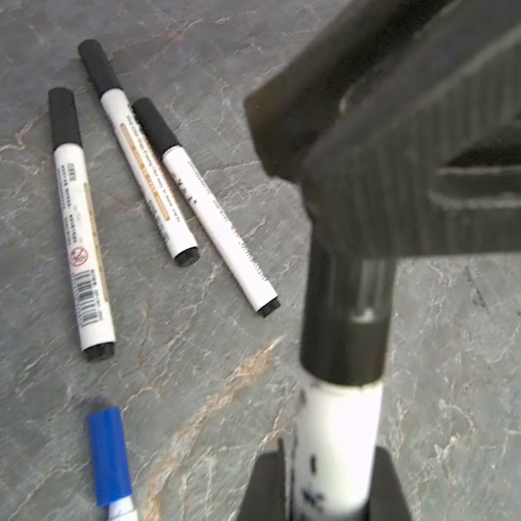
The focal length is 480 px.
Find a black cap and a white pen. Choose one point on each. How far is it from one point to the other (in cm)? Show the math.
Black cap: pixel (156, 129), depth ≈ 27.2 cm
White pen: pixel (260, 293), depth ≈ 25.7 cm
Difference in the image plane ≈ 10.4 cm
Depth difference = 27.2 − 25.7 = 1.5 cm
Distance = √(difference in the image plane² + depth difference²) = √(10.4² + 1.5²) = 10.5 cm
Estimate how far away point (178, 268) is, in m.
0.256
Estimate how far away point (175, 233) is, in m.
0.250
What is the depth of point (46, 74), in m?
0.270
